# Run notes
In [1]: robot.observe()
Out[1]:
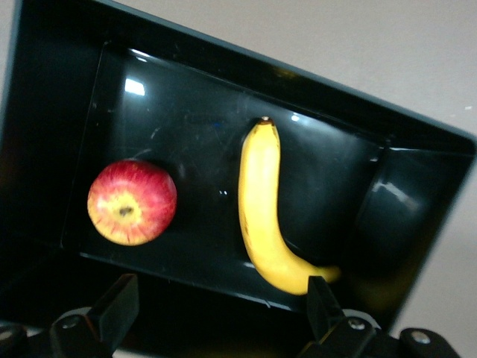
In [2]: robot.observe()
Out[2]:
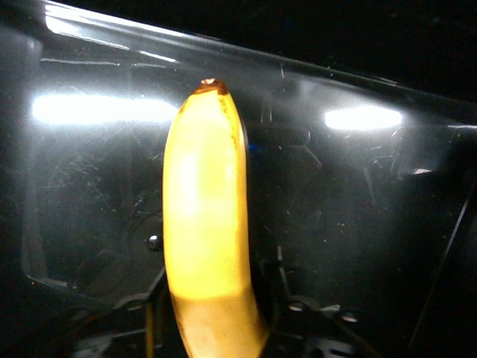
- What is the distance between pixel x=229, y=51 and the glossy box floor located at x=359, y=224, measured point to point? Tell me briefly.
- I'd say 0.109 m.
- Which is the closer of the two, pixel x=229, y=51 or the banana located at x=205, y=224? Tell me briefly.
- The banana located at x=205, y=224 is closer.
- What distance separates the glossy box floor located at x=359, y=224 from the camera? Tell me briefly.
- The depth is 0.150 m.
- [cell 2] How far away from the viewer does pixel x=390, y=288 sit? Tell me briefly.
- I'd estimate 0.154 m.
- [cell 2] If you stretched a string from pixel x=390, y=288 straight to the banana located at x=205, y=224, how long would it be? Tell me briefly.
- It comes to 0.111 m.
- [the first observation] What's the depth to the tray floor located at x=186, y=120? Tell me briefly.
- The tray floor located at x=186, y=120 sits about 0.285 m away.
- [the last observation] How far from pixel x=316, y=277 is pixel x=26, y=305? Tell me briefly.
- About 0.171 m apart.
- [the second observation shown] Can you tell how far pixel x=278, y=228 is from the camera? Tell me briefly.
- Estimated at 0.152 m.
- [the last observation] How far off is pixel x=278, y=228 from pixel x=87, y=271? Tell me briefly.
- ~0.111 m
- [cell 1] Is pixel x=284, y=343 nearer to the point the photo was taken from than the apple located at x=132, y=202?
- no
